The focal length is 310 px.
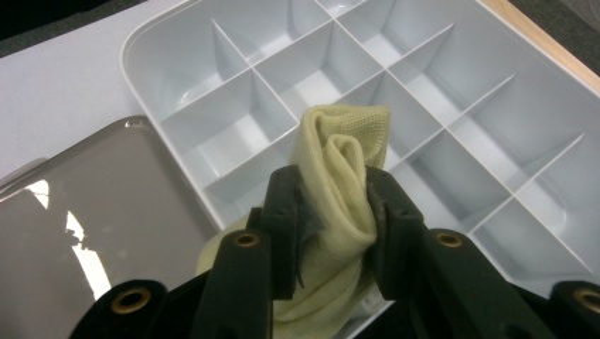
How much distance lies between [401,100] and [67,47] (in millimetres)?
327

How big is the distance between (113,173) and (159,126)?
0.344 ft

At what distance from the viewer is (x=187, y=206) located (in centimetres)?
24.9

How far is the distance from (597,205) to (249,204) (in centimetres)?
26.7

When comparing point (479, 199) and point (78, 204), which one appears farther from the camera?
point (78, 204)

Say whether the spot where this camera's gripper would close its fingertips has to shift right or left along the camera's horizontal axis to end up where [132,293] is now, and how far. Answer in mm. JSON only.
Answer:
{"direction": "left", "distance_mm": 41}

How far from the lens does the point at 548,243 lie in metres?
0.194

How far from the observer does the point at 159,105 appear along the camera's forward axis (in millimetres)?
251

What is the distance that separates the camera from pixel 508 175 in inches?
10.21

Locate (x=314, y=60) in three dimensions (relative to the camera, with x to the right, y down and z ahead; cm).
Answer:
(1.4, -9.9, 27.2)

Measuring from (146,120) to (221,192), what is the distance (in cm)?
11.5

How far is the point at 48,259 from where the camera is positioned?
236 millimetres

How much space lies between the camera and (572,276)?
0.193 m

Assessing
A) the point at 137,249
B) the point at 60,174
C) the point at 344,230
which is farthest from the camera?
the point at 60,174

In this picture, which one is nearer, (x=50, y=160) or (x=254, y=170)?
(x=254, y=170)

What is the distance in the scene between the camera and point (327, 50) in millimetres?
272

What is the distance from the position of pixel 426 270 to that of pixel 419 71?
0.259 metres

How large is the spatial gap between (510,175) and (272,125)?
208 millimetres

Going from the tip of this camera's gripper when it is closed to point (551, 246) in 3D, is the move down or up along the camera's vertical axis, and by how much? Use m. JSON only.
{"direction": "down", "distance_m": 0.040}

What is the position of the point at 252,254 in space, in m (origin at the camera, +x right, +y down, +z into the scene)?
(-0.010, 0.018, 0.064)

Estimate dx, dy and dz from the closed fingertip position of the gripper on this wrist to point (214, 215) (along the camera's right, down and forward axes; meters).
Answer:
(-0.055, 0.016, 0.056)

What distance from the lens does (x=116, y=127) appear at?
272 millimetres

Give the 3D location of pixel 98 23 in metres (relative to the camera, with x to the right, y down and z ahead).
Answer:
(-0.209, -0.154, 0.317)

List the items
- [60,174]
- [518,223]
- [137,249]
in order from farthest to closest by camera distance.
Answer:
1. [60,174]
2. [137,249]
3. [518,223]

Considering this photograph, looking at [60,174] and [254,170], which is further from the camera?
[60,174]

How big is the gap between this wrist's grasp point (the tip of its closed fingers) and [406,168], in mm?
168

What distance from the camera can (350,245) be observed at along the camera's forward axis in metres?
0.080
